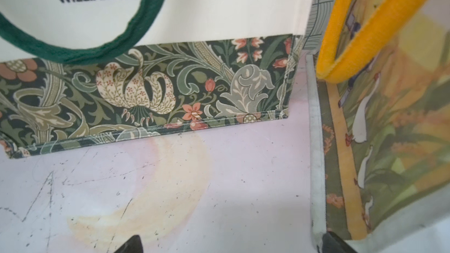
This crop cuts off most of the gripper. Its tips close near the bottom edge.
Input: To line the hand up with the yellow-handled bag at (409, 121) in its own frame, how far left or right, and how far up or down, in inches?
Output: Go 4.2 in to the right and 1.9 in up.
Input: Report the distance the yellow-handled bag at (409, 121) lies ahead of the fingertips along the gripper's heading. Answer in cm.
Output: Something like 4.1 cm.
